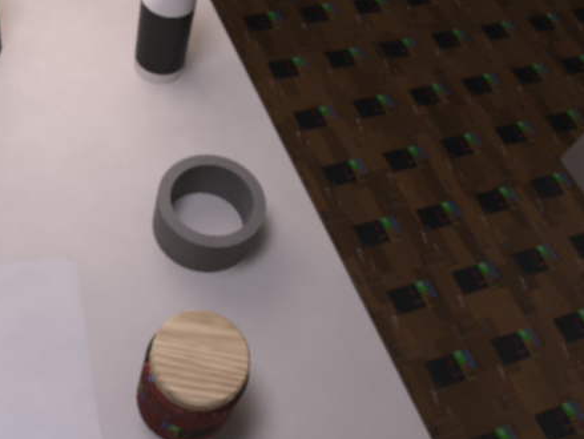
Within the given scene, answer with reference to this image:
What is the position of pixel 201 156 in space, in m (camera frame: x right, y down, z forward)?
(-0.084, -0.058, 0.679)

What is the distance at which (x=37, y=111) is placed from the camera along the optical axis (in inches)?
28.22

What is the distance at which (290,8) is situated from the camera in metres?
1.97

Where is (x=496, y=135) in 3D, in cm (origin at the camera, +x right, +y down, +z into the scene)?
(50.3, -20.9, 190.3)

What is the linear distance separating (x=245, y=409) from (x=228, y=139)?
0.927 ft

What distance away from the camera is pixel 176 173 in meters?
0.66

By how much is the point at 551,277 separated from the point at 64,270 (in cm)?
132.3

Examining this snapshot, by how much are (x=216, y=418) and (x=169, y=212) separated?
0.628ft

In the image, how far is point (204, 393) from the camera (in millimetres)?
510

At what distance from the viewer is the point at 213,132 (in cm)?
75.9

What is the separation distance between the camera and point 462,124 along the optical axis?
1893 mm

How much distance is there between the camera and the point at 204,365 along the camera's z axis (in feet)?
1.71

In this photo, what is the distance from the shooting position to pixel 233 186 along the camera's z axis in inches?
27.37
